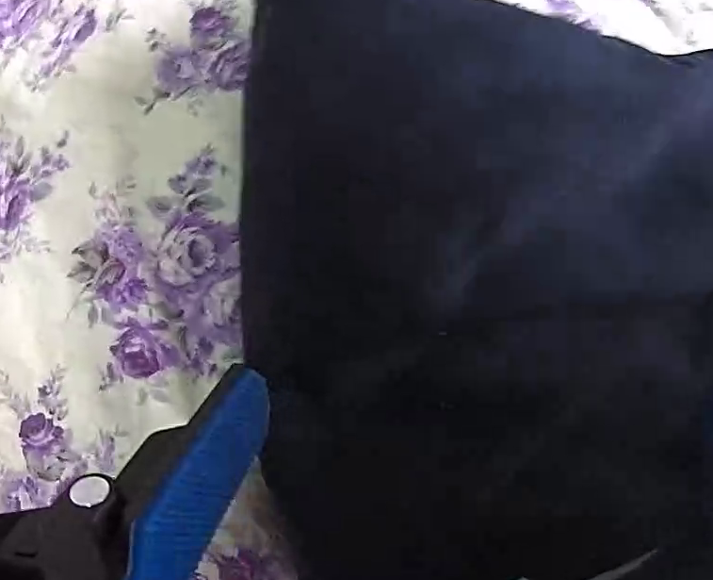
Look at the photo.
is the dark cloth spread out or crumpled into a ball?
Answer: It's spread out mostly flat.
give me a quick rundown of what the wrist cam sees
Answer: A large piece of dark navy or black fabric lies on a pale cloth printed with purple roses. A blue-padded gripper finger comes in from the lower left, by the left edge of the dark fabric.
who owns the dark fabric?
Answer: Can't tell who owns it from a photo.
How far is the point at (665,140) to the point @ (493,275) (inches)?
Answer: 2.8
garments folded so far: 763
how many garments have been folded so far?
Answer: 763 garments have been folded so far.
